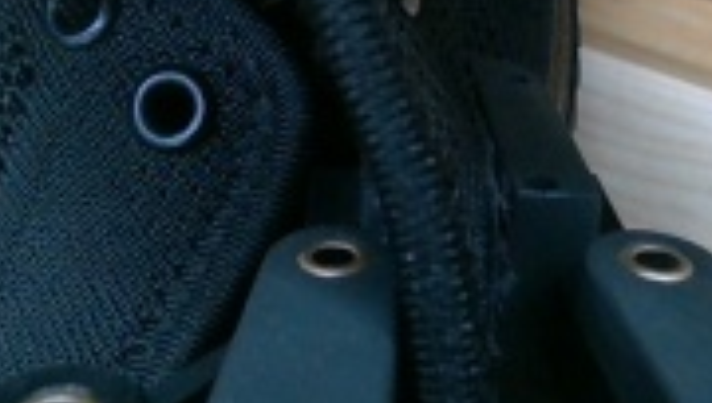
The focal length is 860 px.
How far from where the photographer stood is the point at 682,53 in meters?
0.214

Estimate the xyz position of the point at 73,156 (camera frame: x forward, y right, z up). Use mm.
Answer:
(95, -31, 5)

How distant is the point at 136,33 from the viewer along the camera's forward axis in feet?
0.305

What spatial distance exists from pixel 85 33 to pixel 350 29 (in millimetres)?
35

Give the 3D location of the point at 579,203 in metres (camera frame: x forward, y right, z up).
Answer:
(0.078, 0.020, 0.000)

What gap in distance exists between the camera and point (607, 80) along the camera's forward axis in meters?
0.221

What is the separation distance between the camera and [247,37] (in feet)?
0.299

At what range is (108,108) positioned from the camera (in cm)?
9.4

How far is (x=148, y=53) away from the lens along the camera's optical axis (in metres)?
0.093

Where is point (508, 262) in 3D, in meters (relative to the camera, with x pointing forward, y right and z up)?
(0.079, 0.014, -0.005)

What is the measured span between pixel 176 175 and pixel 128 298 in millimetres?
14

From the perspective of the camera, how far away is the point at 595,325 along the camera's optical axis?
0.073 metres

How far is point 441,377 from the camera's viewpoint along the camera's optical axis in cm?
7.2

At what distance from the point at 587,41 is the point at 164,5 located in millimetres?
157

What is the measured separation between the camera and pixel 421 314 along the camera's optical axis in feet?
0.238
